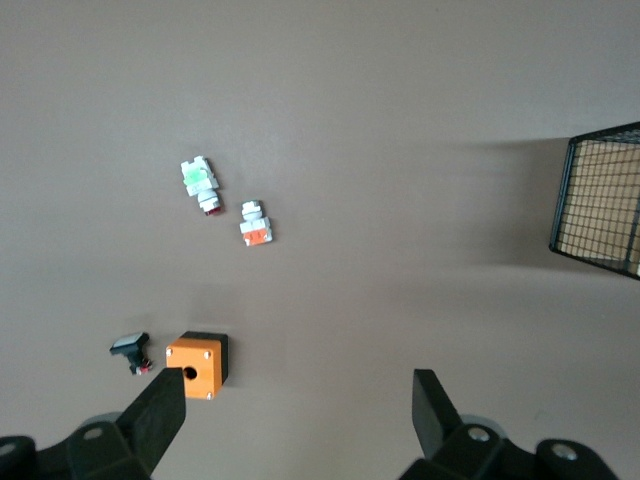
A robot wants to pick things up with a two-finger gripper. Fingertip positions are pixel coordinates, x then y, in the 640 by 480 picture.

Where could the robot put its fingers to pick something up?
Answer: [[238, 227], [274, 216]]

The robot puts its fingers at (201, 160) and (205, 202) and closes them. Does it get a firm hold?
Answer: No

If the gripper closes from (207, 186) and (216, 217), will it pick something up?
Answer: No

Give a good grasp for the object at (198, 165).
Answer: [[193, 158], [215, 216]]

